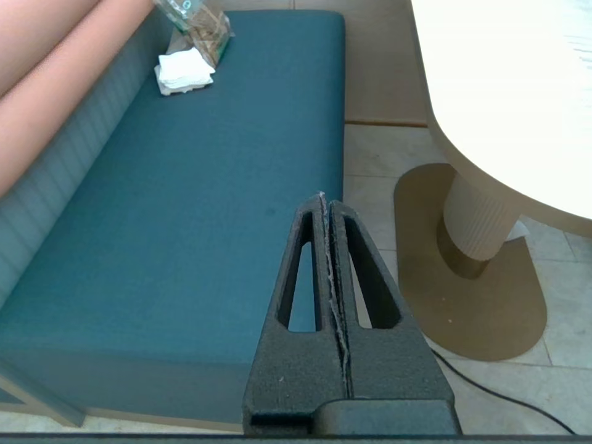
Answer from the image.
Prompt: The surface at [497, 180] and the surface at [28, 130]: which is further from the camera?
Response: The surface at [28, 130]

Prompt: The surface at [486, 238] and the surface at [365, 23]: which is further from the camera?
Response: The surface at [365, 23]

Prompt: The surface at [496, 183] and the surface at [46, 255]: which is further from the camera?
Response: The surface at [46, 255]

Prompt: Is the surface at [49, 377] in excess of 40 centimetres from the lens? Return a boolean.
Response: True

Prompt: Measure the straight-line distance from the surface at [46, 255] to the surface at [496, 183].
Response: 70.5 centimetres

